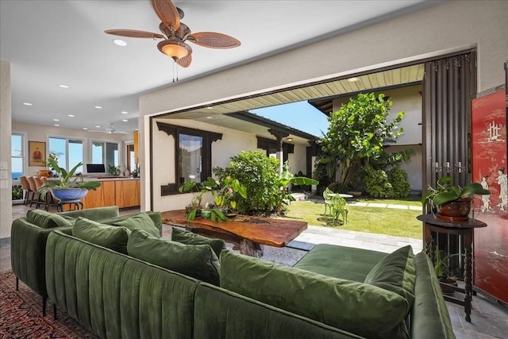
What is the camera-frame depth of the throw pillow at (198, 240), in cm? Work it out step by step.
Edge pixels: (172, 228), (226, 248)
Real size parallel to the image plane ≈ 36.2 cm
Size in pixels = √((226 − 172)² + (248 − 228)²) = 58 px
Focal length ≈ 260 px
Distance = focal length × real size / size in pixels = 260 × 36.2 / 58 = 162.3 cm
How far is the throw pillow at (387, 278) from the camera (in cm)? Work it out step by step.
Edge pixels: (409, 245), (409, 307)
Real size parallel to the image plane ≈ 28.2 cm
Size in pixels = 307 − 245 = 62 px
Distance = focal length × real size / size in pixels = 260 × 28.2 / 62 = 118.3 cm
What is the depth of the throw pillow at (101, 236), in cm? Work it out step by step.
Edge pixels: (72, 228), (127, 241)
Real size parallel to the image plane ≈ 39.0 cm
Size in pixels = √((127 − 72)² + (241 − 228)²) = 57 px
Distance = focal length × real size / size in pixels = 260 × 39.0 / 57 = 177.9 cm
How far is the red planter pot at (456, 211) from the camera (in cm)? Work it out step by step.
Edge pixels: (437, 209), (470, 209)
Real size parallel to the image plane ≈ 28.2 cm
Size in pixels = 470 − 437 = 33 px
Distance = focal length × real size / size in pixels = 260 × 28.2 / 33 = 222.2 cm
